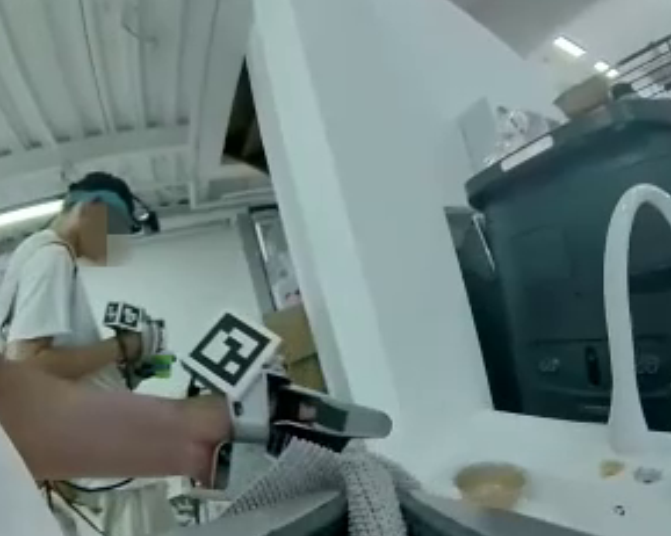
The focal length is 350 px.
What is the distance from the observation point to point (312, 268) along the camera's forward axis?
5.275 ft

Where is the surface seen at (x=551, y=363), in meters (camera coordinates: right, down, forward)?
(0.496, 0.209, 0.694)

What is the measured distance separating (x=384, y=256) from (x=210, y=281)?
3.02 metres

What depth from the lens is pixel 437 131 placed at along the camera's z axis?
2126 mm

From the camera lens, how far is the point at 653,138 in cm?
47.4

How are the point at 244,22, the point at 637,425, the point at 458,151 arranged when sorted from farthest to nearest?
1. the point at 458,151
2. the point at 244,22
3. the point at 637,425

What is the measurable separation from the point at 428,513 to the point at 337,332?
727mm

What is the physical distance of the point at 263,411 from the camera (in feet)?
0.86

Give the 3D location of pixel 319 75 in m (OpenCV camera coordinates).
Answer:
(-0.039, -0.402, 0.706)

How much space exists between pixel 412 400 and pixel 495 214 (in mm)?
498

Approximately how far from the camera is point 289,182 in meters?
1.67

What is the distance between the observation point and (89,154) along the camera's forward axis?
2.38 m

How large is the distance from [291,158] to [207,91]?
5.545 feet

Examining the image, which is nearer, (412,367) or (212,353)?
(212,353)

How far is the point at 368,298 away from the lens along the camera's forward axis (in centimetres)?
63.8

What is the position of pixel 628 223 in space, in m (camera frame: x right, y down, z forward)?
(0.201, -0.038, 0.198)

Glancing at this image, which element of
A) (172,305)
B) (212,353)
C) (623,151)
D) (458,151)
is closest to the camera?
(212,353)

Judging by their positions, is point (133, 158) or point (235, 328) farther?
point (133, 158)

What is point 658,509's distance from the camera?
25.6 centimetres

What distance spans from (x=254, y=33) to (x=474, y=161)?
4.950 feet

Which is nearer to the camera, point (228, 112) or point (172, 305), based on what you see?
point (228, 112)

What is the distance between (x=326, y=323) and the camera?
1.58 meters

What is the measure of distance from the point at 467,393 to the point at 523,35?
428.5 cm
